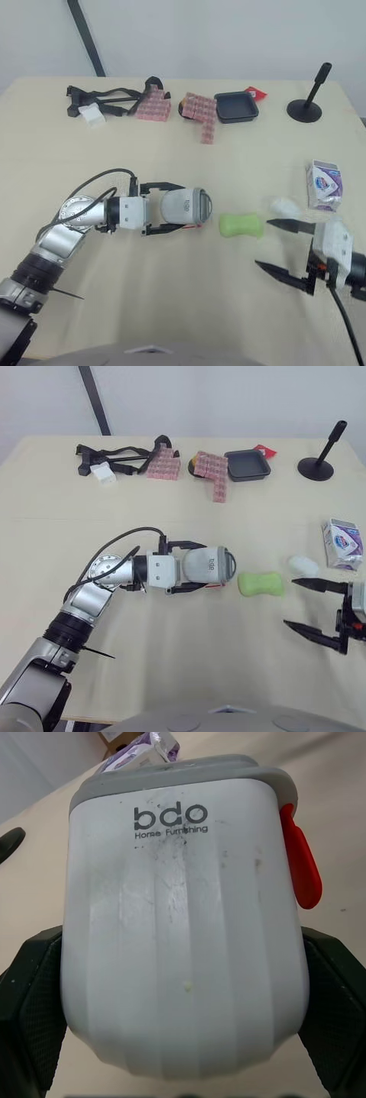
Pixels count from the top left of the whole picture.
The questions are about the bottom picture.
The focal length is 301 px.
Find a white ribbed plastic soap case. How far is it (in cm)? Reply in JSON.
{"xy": [181, 923], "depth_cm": 6.9}
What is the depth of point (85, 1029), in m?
0.069
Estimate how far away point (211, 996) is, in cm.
6.4
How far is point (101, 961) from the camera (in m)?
0.070
